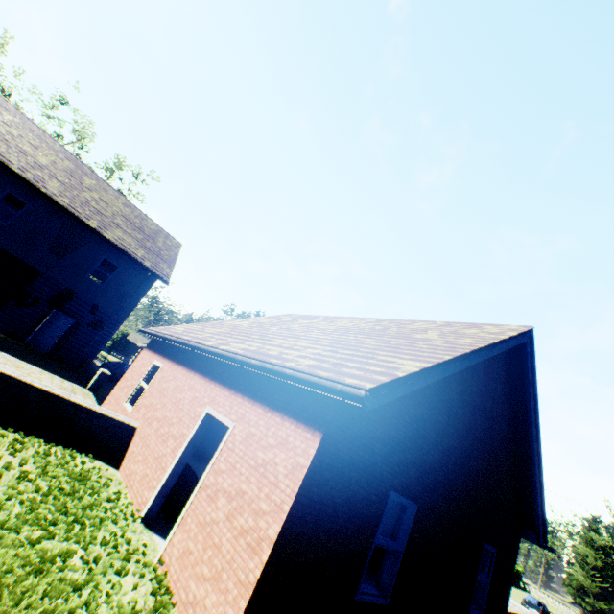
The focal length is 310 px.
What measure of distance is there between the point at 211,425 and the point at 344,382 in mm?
11356

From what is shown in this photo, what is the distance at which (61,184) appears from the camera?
1777 cm

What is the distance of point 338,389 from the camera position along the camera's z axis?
12.7 feet

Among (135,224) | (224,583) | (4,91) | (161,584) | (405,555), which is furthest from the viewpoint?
(4,91)

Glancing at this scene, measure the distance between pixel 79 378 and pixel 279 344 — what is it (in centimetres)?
1330

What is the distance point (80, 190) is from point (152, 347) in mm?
14100

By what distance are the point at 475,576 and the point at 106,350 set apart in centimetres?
7873

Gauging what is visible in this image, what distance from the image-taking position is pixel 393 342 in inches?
269

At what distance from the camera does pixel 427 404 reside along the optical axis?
5926mm

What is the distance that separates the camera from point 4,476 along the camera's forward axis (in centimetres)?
464

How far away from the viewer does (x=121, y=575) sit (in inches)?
155

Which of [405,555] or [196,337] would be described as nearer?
[405,555]

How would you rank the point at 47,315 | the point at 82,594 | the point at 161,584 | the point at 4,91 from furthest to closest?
1. the point at 4,91
2. the point at 47,315
3. the point at 161,584
4. the point at 82,594

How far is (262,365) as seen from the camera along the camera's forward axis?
529 cm

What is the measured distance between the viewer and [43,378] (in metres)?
11.3

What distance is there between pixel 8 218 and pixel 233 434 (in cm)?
2834

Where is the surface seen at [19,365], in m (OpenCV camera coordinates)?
(-10.59, 2.14, 11.31)

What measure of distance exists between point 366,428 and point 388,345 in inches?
86.7

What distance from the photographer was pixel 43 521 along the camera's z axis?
13.6 ft

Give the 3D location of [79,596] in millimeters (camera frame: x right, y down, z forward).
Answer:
(-2466, 3130, 3322)

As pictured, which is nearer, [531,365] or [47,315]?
[531,365]

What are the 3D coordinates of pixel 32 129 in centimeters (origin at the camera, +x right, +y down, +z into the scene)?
(-1705, -1098, 1905)

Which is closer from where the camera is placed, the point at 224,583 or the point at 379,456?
the point at 224,583
